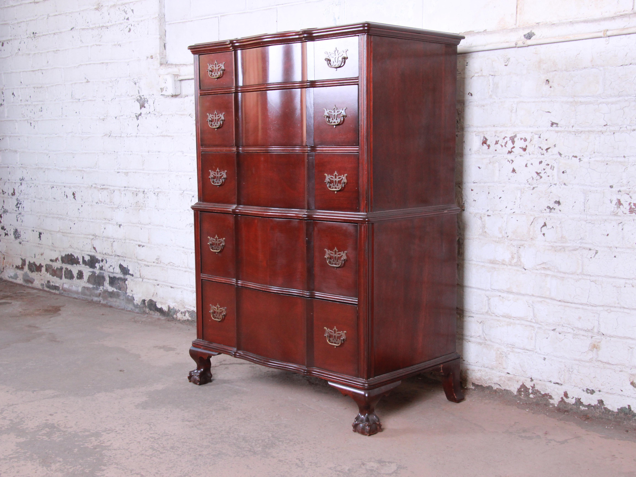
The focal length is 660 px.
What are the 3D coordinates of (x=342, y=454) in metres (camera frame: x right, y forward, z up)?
(0.09, 2.38, -0.78)

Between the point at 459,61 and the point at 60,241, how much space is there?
11.3ft

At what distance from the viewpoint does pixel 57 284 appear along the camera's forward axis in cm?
509

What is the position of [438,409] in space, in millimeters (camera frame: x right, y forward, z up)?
(509, 2789, -720)

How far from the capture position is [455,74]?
2.76 m

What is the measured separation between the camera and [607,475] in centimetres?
220

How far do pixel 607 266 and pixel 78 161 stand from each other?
3.73m

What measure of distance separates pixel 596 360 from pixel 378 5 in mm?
1843

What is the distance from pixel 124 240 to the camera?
456 cm

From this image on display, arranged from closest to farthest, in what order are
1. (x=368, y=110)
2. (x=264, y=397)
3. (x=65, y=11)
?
(x=368, y=110) → (x=264, y=397) → (x=65, y=11)

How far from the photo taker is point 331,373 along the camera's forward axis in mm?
2596

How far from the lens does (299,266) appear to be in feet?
8.69

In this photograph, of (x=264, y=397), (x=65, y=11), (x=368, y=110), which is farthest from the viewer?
(x=65, y=11)

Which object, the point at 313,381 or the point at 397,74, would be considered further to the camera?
the point at 313,381

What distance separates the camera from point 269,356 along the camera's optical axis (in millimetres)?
2810

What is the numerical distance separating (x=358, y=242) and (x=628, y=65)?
3.94 ft

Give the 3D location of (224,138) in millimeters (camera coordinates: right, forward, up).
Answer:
(-404, 2868, 434)

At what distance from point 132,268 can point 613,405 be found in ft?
10.3

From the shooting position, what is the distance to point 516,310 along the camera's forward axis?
9.32 ft

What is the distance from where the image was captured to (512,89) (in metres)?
2.76

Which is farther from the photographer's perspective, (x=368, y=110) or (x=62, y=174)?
(x=62, y=174)

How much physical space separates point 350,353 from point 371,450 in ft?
1.17

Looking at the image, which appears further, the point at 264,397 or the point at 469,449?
the point at 264,397
